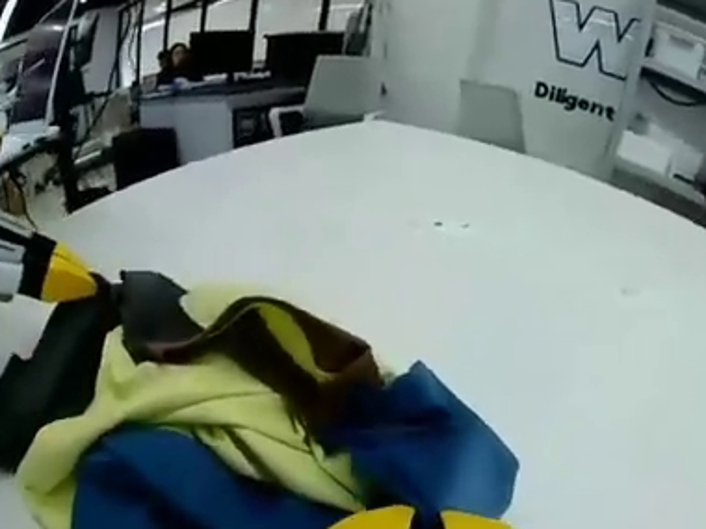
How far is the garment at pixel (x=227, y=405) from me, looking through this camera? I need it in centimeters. 16.5 cm
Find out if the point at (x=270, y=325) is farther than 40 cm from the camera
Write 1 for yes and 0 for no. 0
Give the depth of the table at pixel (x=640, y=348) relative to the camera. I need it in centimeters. 26.8 cm
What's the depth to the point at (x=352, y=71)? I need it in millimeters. 2145 mm
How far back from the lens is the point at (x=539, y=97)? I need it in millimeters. 2167 mm
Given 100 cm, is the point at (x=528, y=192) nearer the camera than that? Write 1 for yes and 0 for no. 1
